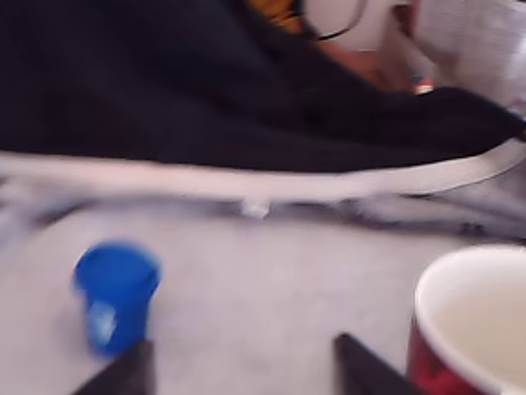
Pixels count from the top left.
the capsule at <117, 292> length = 5.0 centimeters
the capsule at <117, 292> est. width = 3.0 centimeters
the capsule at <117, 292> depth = 34.3 centimeters
